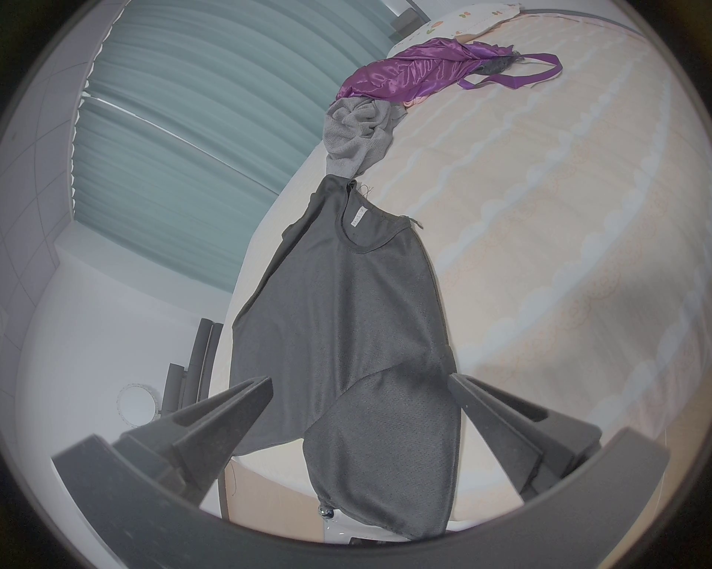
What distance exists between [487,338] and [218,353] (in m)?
1.07

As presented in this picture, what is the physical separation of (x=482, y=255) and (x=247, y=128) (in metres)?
1.73

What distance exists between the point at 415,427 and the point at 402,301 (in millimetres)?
99

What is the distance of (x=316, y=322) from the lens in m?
0.25

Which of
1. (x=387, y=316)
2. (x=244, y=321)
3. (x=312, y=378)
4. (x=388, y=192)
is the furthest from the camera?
(x=244, y=321)

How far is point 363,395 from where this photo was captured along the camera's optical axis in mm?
152

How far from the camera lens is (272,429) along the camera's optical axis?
0.23m

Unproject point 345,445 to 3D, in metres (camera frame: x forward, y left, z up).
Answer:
(0.138, 0.008, -0.141)

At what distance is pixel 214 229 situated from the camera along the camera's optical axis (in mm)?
1651

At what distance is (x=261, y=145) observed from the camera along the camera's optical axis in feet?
3.91

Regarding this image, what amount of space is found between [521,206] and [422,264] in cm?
9.6

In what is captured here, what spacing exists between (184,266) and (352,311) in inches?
106.67

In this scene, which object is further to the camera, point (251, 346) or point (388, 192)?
point (251, 346)

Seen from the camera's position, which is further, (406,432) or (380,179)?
(380,179)

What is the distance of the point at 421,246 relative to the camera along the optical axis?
0.568 feet

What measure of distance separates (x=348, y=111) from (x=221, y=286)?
2.70 m

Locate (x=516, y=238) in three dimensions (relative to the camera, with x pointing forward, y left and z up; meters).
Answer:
(0.112, -0.116, 0.034)

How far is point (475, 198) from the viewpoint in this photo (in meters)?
0.15

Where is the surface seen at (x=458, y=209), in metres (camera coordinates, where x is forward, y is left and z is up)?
(0.158, -0.096, 0.069)

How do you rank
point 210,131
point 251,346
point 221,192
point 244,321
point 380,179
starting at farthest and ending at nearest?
point 221,192, point 210,131, point 244,321, point 251,346, point 380,179

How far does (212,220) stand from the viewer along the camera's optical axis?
1574mm

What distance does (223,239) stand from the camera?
175.7 centimetres

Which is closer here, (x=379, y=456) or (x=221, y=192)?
(x=379, y=456)
